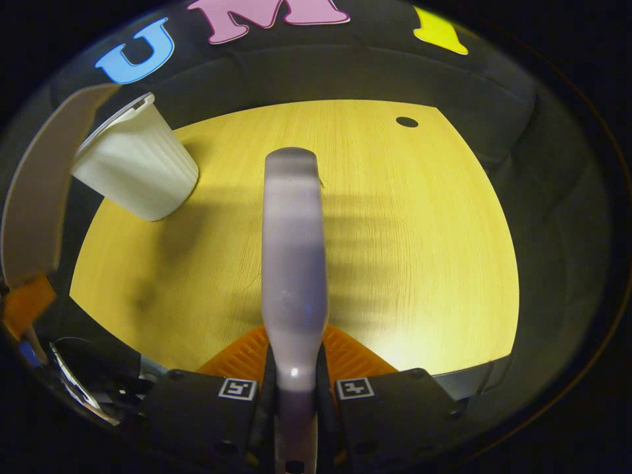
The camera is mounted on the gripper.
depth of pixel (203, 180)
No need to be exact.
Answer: 0.34 m from the camera.
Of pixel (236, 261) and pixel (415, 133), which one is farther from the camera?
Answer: Pixel (415, 133), it's more distant.
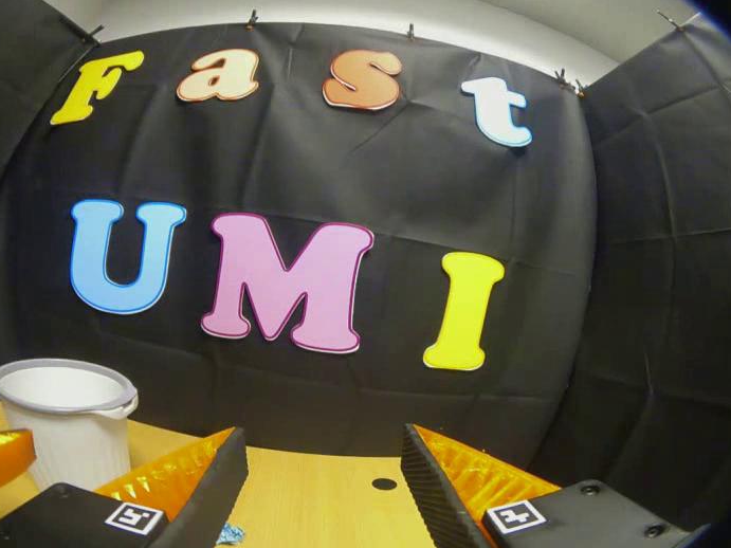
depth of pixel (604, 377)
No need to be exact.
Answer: 0.67 m from the camera.
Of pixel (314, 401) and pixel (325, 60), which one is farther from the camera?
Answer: Pixel (325, 60), it's more distant.
